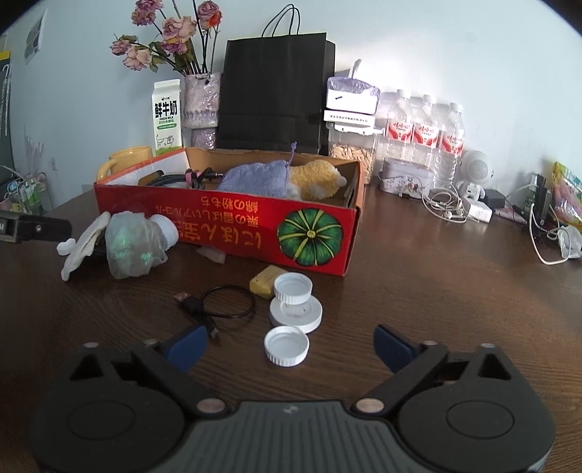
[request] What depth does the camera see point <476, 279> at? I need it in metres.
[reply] 0.271
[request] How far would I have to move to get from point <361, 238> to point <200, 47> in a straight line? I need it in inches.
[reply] 25.7
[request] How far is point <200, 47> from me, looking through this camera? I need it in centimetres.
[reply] 51.2
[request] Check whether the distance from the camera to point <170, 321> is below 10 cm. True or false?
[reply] False.
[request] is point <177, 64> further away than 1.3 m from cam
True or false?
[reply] False.
